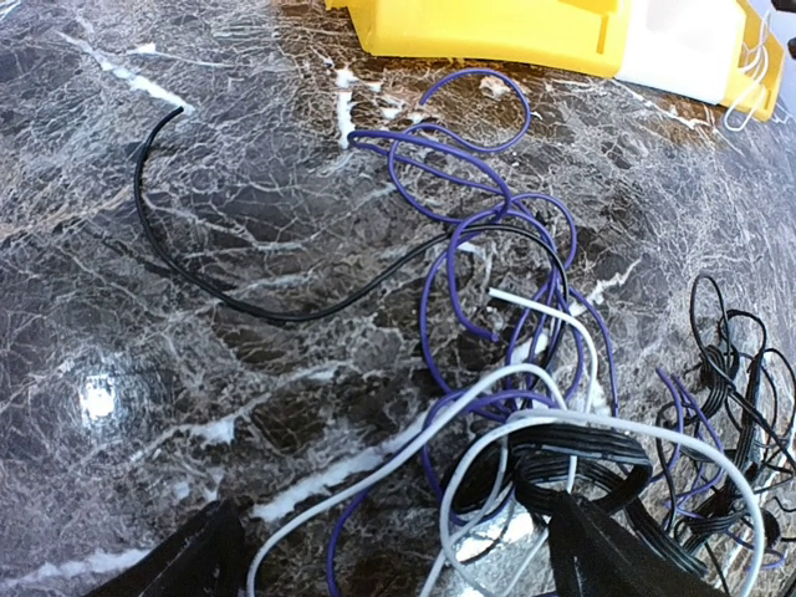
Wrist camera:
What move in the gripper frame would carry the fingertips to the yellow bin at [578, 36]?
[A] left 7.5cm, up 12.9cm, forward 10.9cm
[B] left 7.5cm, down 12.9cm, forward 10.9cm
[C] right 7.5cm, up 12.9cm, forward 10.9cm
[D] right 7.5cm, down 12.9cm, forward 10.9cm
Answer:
[C]
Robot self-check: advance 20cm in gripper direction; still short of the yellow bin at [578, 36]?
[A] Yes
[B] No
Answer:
[B]
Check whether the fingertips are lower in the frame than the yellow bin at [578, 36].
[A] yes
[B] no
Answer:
[A]
